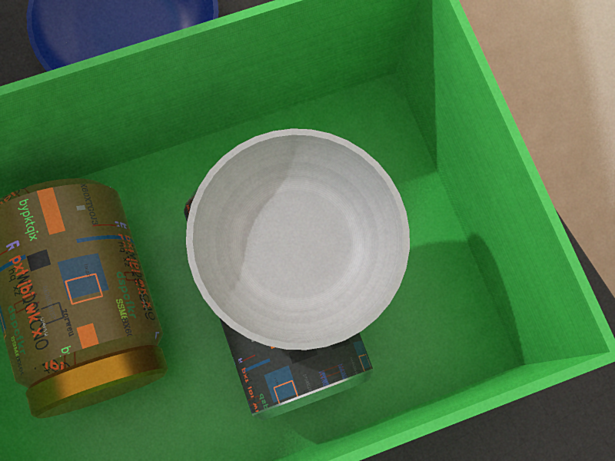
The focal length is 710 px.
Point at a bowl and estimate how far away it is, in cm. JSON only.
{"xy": [297, 239], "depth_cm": 34.3}
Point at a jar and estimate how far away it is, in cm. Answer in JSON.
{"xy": [74, 297], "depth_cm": 33.2}
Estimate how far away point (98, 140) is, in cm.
38.5
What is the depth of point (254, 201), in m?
0.344
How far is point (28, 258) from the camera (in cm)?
33.6
